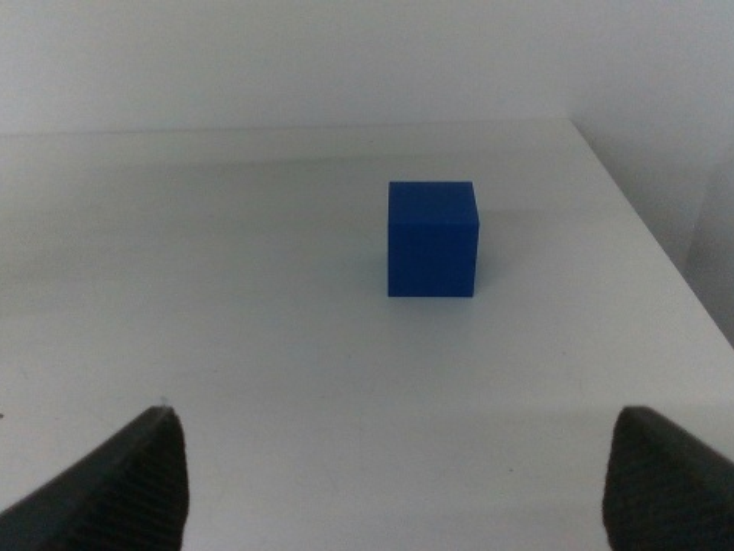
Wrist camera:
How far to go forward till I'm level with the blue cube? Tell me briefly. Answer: Along the tool axis, the blue cube sits beyond the tool tip by 254 millimeters.
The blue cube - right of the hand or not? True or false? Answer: True
